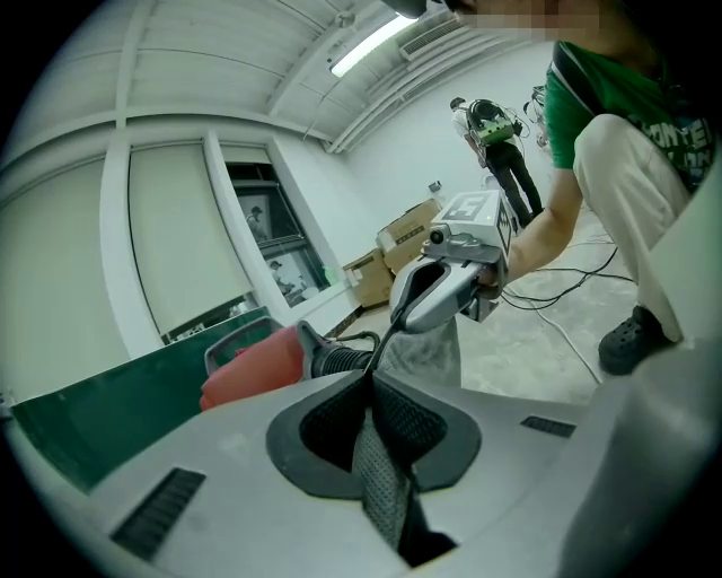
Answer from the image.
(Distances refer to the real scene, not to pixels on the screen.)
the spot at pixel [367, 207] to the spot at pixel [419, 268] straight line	2.83 meters
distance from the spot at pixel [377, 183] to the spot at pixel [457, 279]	3.04 meters
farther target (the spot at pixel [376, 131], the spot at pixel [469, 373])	the spot at pixel [376, 131]
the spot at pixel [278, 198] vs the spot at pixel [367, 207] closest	the spot at pixel [278, 198]
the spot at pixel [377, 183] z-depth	2.64 meters
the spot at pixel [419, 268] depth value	0.20 meters
